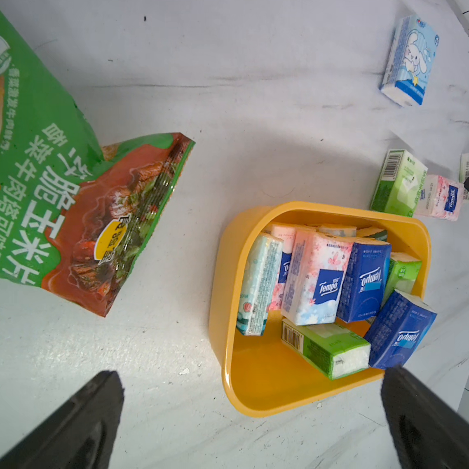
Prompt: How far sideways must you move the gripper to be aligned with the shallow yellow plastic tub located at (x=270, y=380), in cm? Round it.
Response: Best guess: 2 cm right.

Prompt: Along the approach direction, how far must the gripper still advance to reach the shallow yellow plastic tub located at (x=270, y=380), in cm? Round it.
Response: Roughly 10 cm.

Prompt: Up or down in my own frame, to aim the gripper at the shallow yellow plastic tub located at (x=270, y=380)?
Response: Go down.

